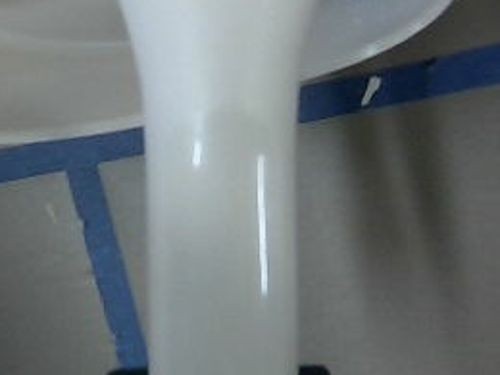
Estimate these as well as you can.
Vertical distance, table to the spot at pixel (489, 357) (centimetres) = 0.0
